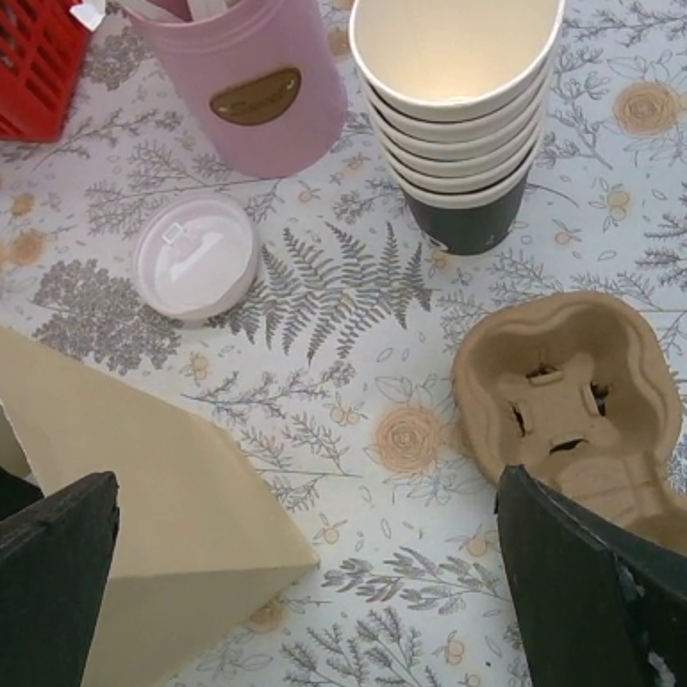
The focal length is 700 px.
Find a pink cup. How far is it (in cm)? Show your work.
Pixel: (254, 72)
Edges: (186, 103), (329, 53)
Size in pixels = √((329 − 186)² + (103 − 53)²) = 151 px
Real size ≈ 9.5 cm
Depth = focal length × real size ÷ size in pixels = 700 × 9.5 ÷ 151 = 44.0 cm
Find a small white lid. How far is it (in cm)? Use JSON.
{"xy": [198, 248], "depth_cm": 49.6}
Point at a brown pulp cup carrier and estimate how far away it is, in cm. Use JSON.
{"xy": [568, 397], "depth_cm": 39.9}
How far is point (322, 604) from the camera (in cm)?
43.3
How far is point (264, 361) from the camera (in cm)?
47.7
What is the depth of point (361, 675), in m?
0.419
